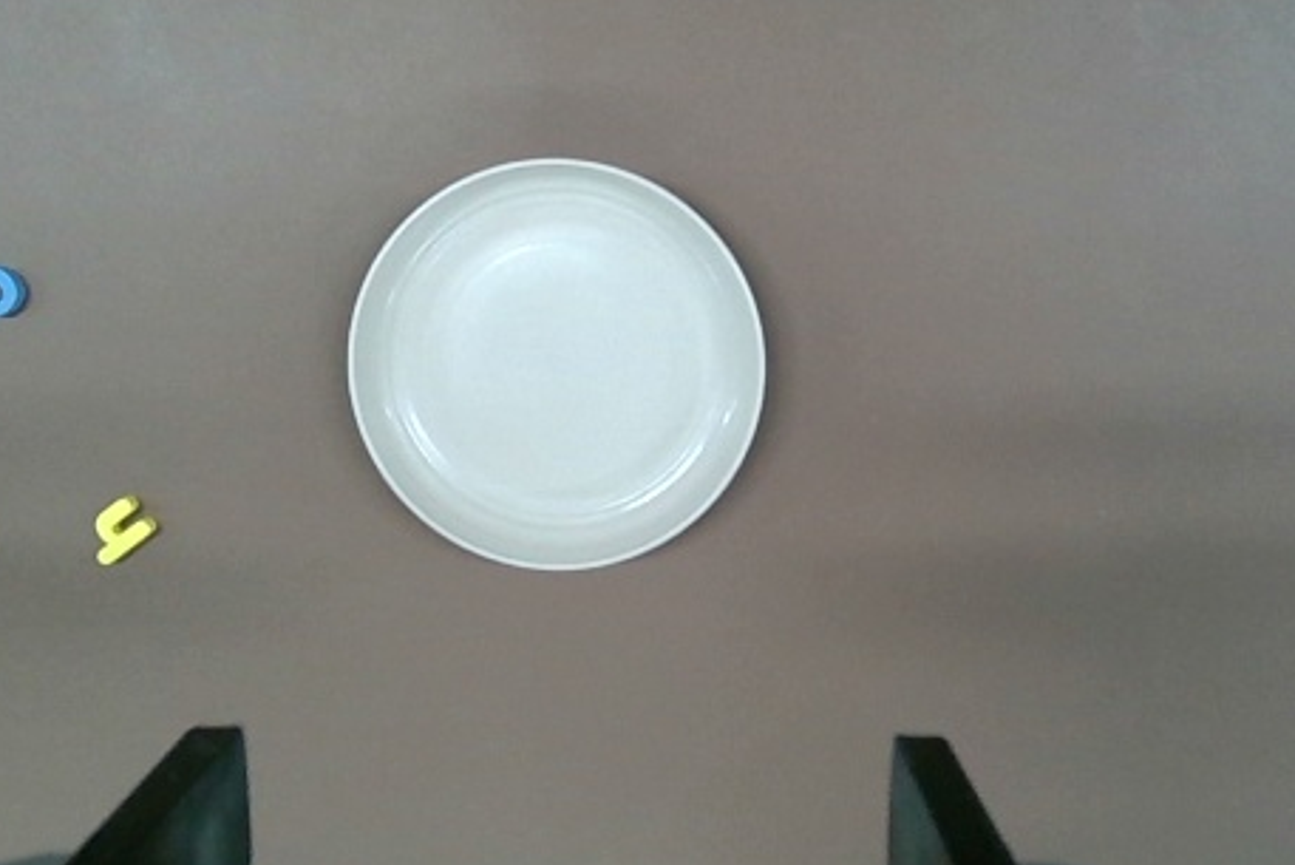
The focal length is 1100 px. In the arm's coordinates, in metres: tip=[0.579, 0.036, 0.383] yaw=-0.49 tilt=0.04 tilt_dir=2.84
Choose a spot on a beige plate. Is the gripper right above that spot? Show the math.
Beige plate: pixel (556, 364)
Going straight down, the gripper lands at: (650, 385)
Error right in the picture ≈ -0.045 m
Error up in the picture ≈ 0.011 m
Picture right, in the arm's axes = (cos(yaw), sin(yaw)) = (cos(-0.49), sin(-0.49)) = (0.882, -0.471)
Picture up, in the arm's axes = (-sin(yaw), cos(yaw)) = (0.471, 0.882)
Move = error right × picture right + error up × picture up = -0.045 × (0.882, -0.471) + 0.011 × (0.471, 0.882) = (-0.035, 0.031) m
Target = tip + move = (0.579, 0.036) + (-0.035, 0.031) = (0.544, 0.067) m
Length of the move = √((-0.035)² + 0.031²) = 0.047 m
Lined up (within 0.02 m)? 0.047 ≥ 0.02, so no
